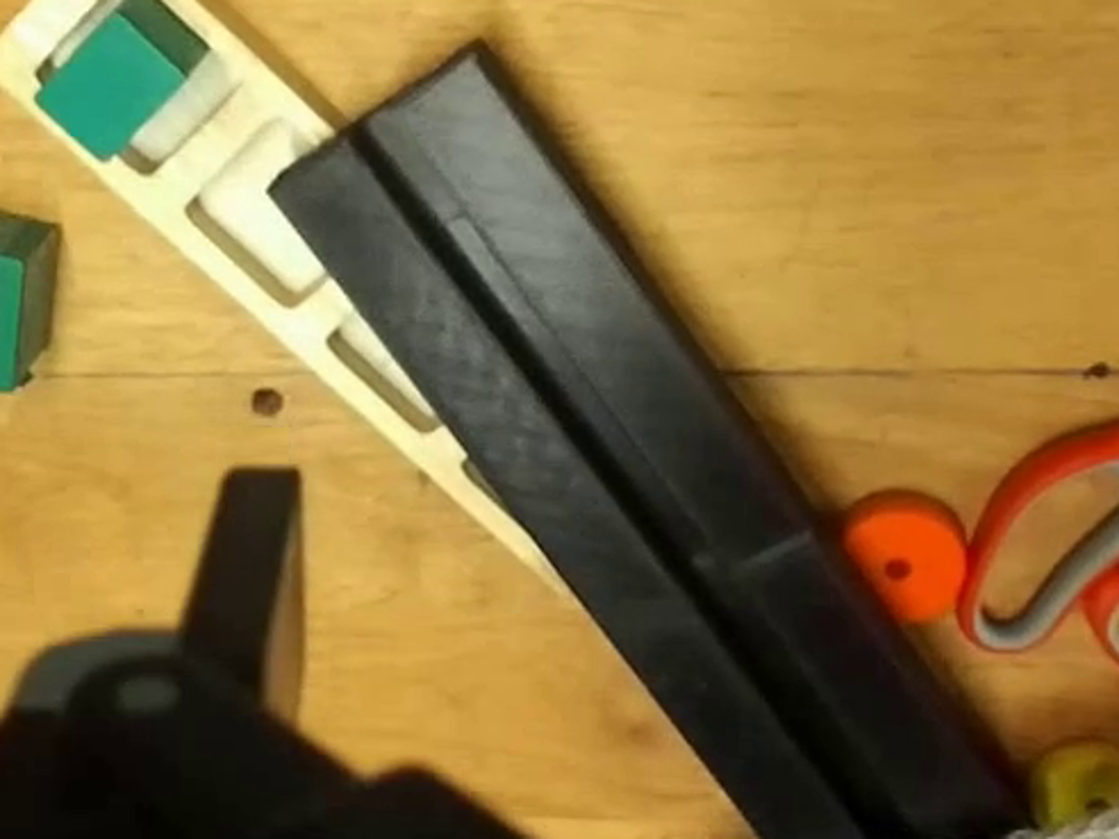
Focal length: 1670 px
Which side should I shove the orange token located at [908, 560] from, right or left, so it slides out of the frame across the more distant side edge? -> right
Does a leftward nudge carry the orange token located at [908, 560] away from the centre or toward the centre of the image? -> toward the centre
